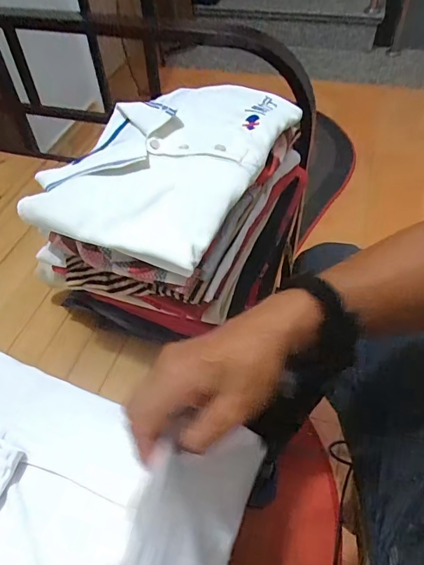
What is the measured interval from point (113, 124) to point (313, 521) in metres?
0.760

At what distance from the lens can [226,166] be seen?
0.453m

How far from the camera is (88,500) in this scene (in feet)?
1.477

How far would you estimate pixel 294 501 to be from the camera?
2.659 ft

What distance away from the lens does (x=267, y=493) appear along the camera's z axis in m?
0.812

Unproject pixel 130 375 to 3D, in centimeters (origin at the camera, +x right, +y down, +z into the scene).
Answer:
(-10.4, 11.8, 54.7)

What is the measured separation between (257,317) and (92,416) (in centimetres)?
27.9

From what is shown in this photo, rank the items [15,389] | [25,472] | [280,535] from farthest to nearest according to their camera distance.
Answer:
[280,535] → [15,389] → [25,472]

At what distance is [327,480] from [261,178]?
62.6 centimetres

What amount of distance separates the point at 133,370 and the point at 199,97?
0.362 metres

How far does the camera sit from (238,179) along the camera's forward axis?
17.98 inches

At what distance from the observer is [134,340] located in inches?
21.99

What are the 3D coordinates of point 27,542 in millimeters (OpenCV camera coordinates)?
(-183, 259, 428)

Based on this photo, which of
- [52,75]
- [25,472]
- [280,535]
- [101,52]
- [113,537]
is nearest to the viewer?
[113,537]

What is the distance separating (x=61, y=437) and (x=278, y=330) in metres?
0.317

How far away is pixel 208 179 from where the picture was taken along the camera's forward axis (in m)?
0.475

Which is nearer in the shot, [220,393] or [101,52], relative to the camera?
[220,393]

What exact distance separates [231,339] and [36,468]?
0.307 metres

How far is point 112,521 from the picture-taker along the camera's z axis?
0.434 metres

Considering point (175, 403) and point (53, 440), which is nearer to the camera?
point (175, 403)

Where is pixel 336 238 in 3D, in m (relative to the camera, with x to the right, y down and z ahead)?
(0.531, -0.190, 1.843)

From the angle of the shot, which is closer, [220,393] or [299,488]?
[220,393]

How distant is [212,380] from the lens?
11.77 inches
